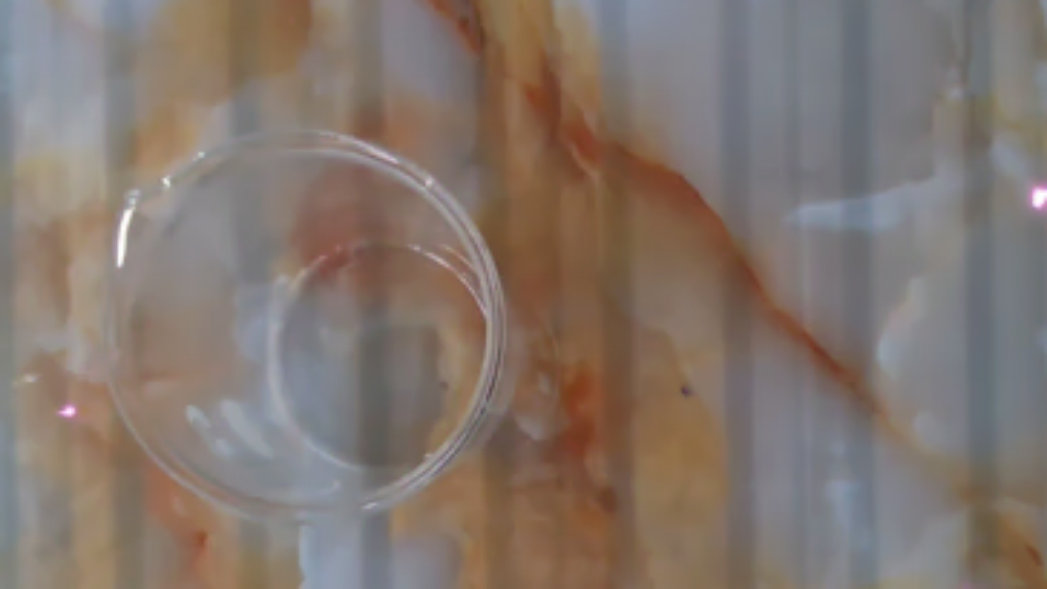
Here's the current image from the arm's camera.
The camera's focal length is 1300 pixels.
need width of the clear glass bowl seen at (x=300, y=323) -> 12.9 cm or so.
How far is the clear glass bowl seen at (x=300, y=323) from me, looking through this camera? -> It's roughly 42.5 cm from the lens.
